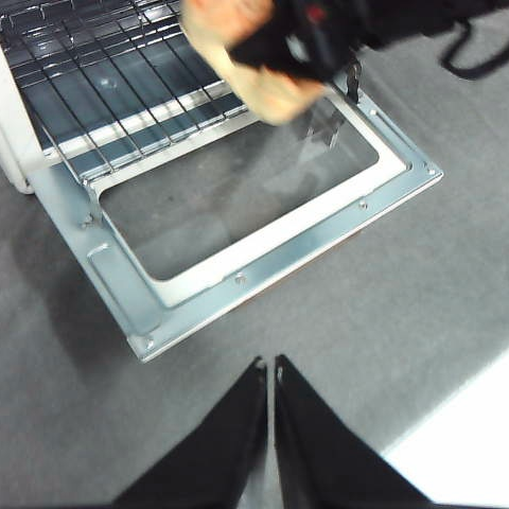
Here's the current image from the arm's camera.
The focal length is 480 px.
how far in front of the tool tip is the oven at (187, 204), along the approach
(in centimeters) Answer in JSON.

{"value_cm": 28.1}

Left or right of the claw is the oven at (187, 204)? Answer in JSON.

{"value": "left"}

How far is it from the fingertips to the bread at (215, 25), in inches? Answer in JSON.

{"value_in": 8.6}

